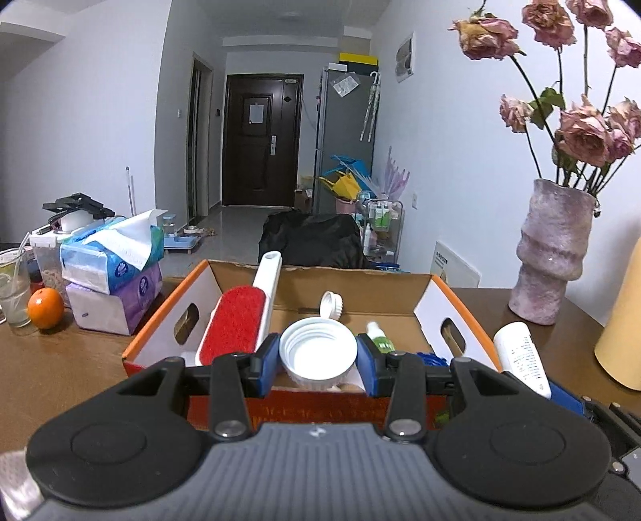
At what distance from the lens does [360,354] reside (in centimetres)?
12.6

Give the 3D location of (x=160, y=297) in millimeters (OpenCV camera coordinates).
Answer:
(-254, 48, 429)

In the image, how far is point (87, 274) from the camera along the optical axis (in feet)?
0.958

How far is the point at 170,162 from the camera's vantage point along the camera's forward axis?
2.611 meters

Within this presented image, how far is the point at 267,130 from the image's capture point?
13.872 ft

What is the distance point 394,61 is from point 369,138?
0.871 m

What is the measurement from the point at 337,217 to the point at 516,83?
1065 millimetres

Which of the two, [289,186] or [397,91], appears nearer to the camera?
[397,91]

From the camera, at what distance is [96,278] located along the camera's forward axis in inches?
11.50

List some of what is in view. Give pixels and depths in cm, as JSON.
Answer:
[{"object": "orange cardboard box", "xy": [158, 316], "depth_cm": 26.0}, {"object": "white jar lid", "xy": [318, 353], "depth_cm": 13.3}]

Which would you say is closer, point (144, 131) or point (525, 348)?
point (525, 348)

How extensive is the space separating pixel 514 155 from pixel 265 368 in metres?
1.079

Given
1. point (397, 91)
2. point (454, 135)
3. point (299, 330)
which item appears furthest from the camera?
point (397, 91)

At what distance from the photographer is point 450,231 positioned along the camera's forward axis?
1.314 m

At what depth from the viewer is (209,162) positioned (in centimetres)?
375.1

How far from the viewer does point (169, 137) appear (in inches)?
96.76

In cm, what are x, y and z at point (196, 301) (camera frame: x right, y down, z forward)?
(-14.9, 4.2, 34.3)

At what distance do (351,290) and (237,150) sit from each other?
449.1 centimetres
